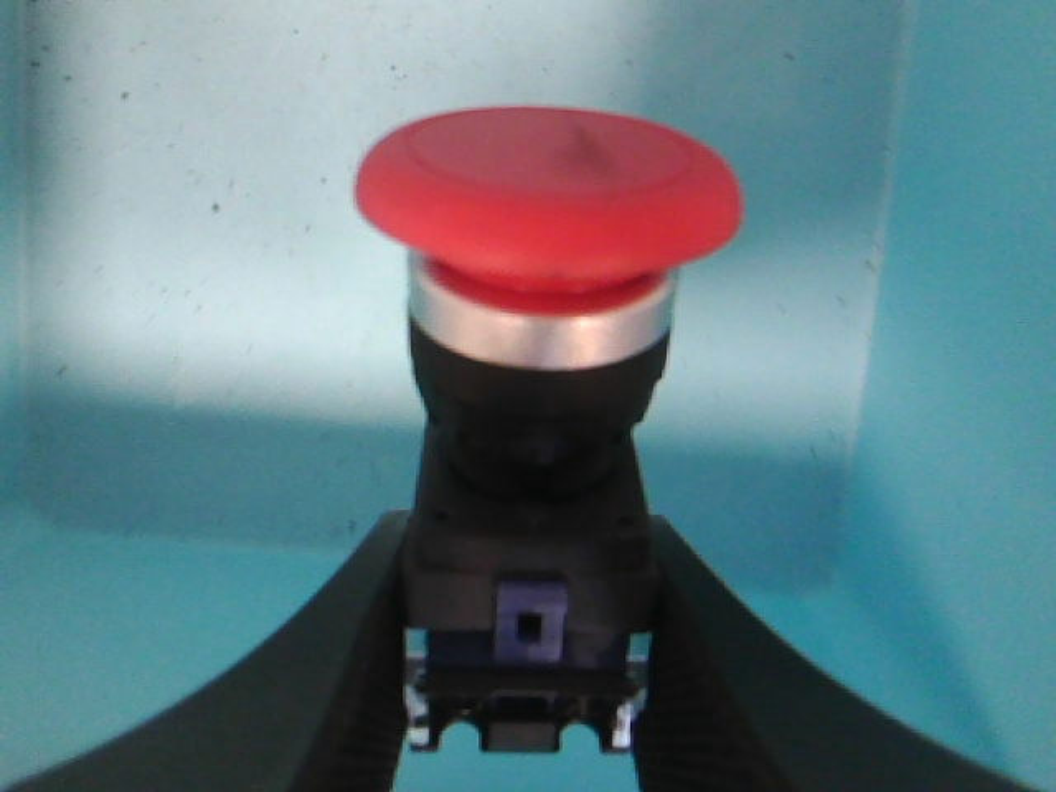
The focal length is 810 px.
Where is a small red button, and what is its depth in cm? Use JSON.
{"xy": [533, 198], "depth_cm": 7.7}
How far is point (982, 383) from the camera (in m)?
0.160
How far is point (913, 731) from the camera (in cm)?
6.6
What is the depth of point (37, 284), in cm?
21.5
